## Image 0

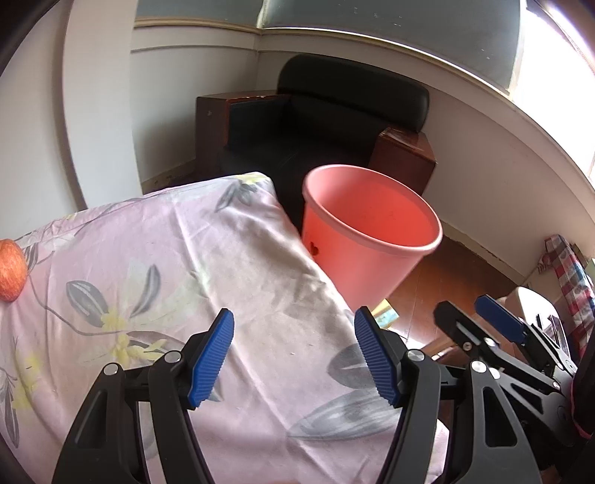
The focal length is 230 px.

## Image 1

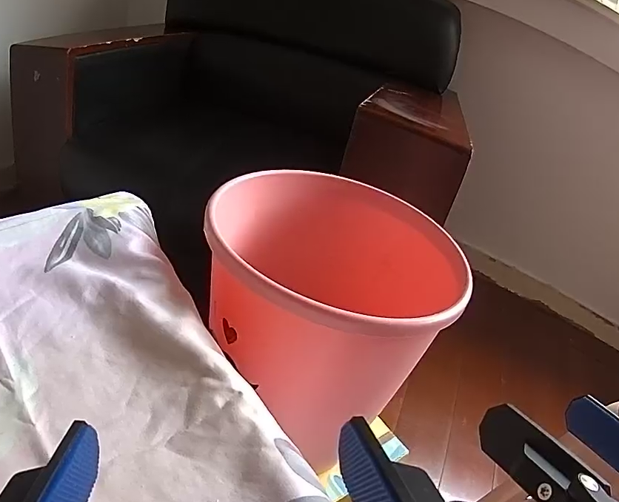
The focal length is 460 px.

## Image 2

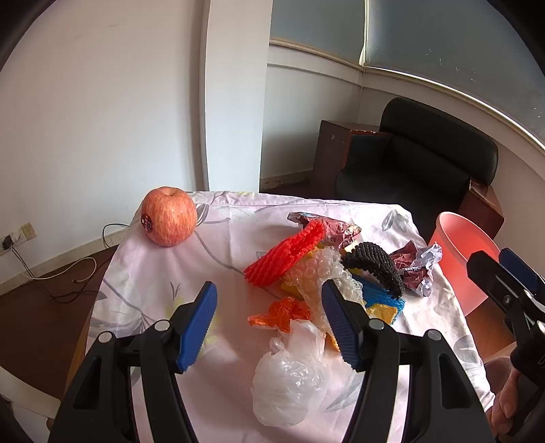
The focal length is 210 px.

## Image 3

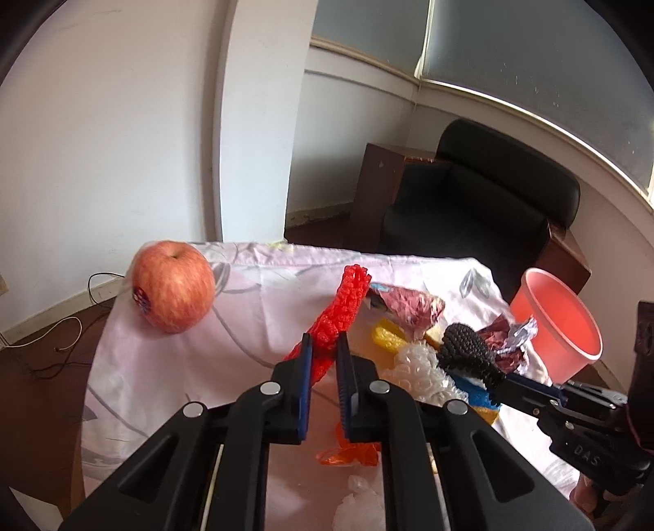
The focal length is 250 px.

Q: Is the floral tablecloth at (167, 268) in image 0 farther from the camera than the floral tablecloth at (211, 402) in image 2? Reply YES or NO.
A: YES
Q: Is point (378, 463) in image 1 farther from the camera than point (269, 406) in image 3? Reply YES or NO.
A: YES
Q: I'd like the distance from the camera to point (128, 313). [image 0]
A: 17.2 centimeters
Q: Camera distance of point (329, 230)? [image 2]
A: 25.8 centimeters
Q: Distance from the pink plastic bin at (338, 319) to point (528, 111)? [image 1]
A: 121.4 centimeters
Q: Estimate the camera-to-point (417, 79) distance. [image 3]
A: 114.2 centimeters
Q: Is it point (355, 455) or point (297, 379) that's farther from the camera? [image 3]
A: point (355, 455)
